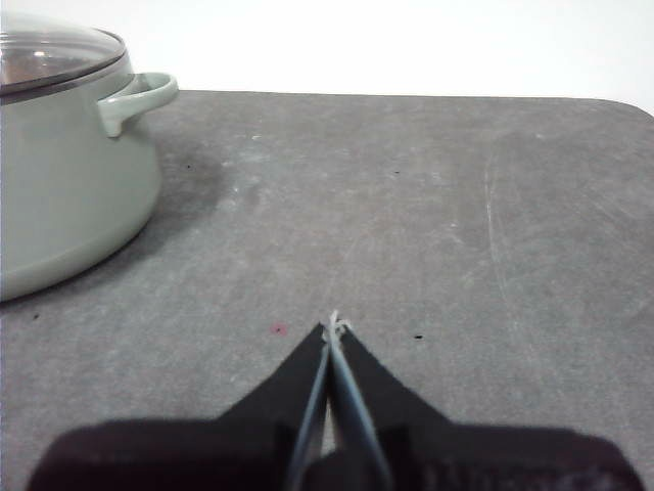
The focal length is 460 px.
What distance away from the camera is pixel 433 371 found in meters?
0.267

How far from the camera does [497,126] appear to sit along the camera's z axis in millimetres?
607

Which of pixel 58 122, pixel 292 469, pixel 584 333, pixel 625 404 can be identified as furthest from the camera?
pixel 584 333

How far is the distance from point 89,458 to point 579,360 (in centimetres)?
28.6

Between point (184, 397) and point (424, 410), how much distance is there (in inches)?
7.79

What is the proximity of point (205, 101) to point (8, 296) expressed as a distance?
460 mm

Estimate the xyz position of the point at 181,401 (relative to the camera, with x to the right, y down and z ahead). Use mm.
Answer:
(-82, 84, 247)

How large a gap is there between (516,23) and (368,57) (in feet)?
0.705

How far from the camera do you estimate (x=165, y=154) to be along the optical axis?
1.694 feet

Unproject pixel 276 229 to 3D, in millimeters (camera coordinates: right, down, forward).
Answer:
(-50, -12, 391)

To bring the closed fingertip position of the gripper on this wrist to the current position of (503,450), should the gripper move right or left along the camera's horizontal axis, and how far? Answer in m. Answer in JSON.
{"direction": "right", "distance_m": 0.019}

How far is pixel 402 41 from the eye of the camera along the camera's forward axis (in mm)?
686

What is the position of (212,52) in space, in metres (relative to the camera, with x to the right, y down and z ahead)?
(-0.188, -0.292, 0.706)

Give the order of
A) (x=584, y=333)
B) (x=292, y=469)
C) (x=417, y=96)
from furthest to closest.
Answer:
1. (x=417, y=96)
2. (x=584, y=333)
3. (x=292, y=469)

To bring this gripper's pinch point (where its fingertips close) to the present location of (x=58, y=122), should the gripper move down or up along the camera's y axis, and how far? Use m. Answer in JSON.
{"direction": "up", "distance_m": 0.101}

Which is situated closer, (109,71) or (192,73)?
(109,71)

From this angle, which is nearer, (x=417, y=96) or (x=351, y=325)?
(x=351, y=325)

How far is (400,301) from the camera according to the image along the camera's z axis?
1.040 feet

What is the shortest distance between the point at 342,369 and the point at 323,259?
0.257 meters

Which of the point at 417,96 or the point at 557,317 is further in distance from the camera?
the point at 417,96

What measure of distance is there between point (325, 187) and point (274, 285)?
0.159 m

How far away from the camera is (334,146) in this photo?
0.544m

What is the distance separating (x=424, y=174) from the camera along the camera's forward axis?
484 mm

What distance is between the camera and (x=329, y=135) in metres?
0.575

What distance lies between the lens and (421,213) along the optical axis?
41.6 cm

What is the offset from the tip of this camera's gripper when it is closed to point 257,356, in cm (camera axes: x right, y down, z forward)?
(-4.7, 3.7, 15.0)

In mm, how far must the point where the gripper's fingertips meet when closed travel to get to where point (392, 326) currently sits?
178
